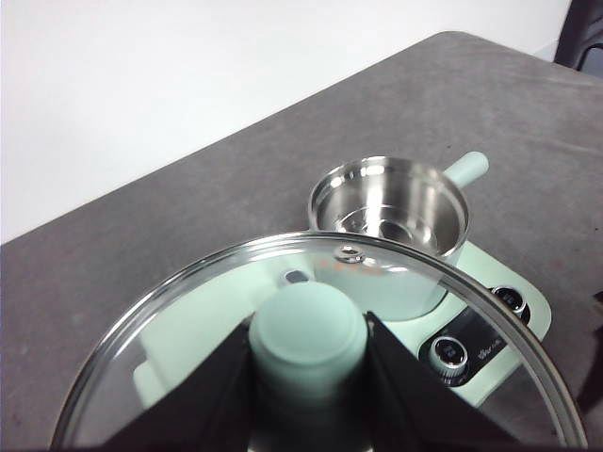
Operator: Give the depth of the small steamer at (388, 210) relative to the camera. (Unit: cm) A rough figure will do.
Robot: 47 cm
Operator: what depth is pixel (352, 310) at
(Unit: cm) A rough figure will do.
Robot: 11 cm
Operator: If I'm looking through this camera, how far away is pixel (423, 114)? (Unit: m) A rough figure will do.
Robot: 0.78 m
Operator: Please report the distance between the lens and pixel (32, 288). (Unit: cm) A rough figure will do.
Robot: 56 cm
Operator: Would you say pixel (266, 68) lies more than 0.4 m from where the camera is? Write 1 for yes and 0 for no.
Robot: 1
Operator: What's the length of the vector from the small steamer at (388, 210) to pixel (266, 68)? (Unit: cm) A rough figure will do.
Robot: 41 cm
